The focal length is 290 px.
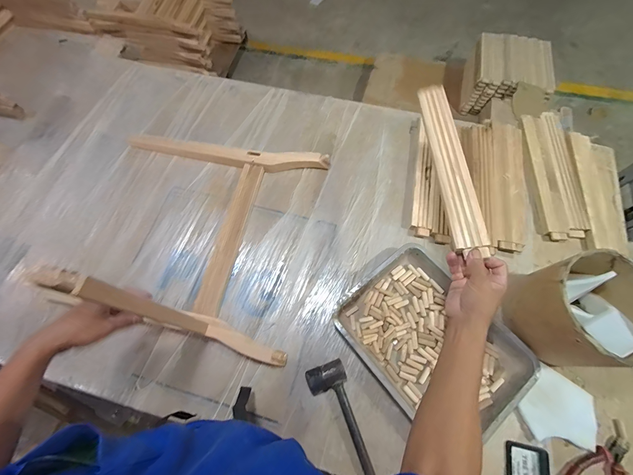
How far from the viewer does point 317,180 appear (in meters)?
0.853

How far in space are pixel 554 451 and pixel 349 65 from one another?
2328 mm

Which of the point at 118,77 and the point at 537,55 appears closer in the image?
the point at 118,77

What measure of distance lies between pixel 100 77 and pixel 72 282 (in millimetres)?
1067

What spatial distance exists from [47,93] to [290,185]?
1024 millimetres

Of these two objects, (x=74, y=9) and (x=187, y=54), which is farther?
(x=187, y=54)

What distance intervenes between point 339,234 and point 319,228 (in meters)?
0.057

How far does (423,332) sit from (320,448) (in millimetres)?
337

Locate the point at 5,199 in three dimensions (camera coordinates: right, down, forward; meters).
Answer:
(-0.897, -0.110, 0.835)

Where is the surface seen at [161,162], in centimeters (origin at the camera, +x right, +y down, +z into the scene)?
(-47.8, -23.1, 89.2)

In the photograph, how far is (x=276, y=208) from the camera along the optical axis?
0.824m

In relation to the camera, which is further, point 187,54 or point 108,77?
point 187,54

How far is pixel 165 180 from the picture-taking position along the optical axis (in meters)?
0.864

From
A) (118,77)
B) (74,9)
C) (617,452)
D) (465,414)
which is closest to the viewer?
(465,414)

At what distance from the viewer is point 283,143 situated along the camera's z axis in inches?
36.09

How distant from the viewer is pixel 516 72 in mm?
1612

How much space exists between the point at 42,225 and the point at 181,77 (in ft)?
2.098

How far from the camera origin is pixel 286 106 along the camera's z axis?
963 mm

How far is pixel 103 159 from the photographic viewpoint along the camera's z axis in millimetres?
892

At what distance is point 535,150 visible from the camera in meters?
0.850

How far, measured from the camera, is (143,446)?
31.6 cm

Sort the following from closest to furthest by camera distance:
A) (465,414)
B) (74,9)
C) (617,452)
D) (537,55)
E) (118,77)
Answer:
(465,414) < (617,452) < (118,77) < (74,9) < (537,55)

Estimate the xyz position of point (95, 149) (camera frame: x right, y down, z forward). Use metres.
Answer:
(-0.693, -0.277, 0.909)
